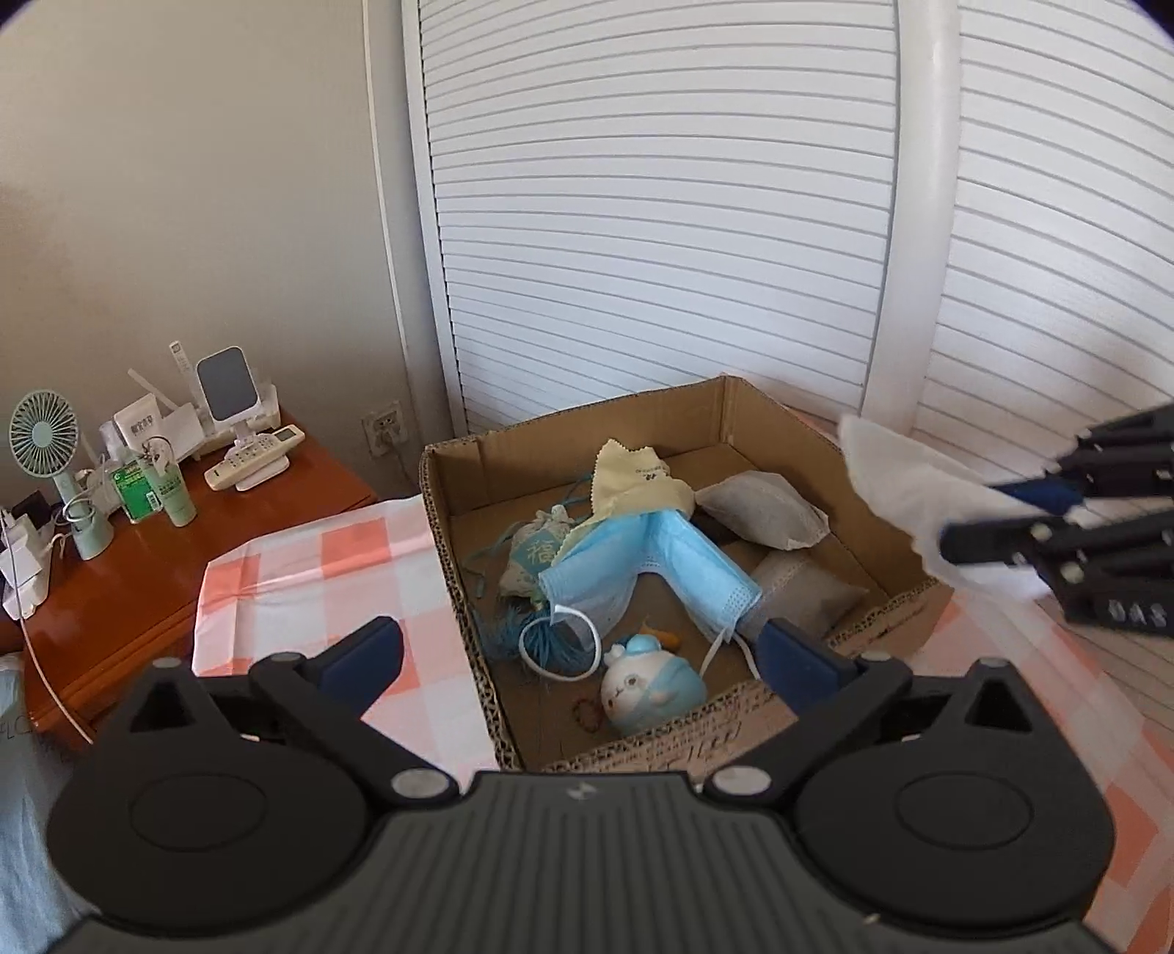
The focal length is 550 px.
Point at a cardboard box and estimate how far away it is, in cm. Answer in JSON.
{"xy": [719, 428], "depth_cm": 45.2}
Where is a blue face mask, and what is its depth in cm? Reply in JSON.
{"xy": [588, 588], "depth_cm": 27.0}
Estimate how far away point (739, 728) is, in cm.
21.6
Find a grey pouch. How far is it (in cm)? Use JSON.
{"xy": [760, 505], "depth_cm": 32.9}
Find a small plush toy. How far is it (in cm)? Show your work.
Pixel: (650, 687)
Edges: (602, 702), (685, 661)
Size in pixels = sqrt((685 - 602)**2 + (702 - 661)**2) = 93 px
Actual size ~ 4.2 cm
Depth = focal length * actual size / size in pixels = 550 * 4.2 / 93 = 24.8 cm
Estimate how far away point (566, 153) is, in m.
0.58
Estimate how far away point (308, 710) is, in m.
0.07
